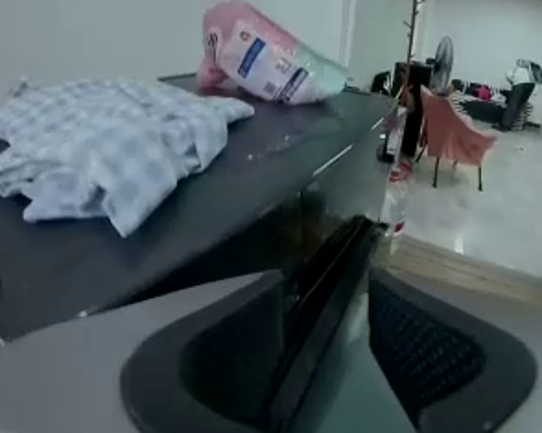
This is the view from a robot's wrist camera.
Input: Which has more distance from the camera: the point at (491, 205) or the machine at (190, 229)?
Output: point at (491, 205)
Input: Which is nearer in depth, the cloth at (106, 144) or the point at (539, 247)?
Output: cloth at (106, 144)
Input: Please determine whether the point at (277, 11) is closer to the camera than the point at (494, 59). Yes or no?
Output: Yes.
Input: Depth to the point at (222, 24), please. Answer in meters.
Output: 0.38
Input: Depth reading at the point at (471, 107), in meters?
Output: 3.79
Input: Find the distance between the point at (443, 209) and the camera. Answer in meters.
Output: 2.00
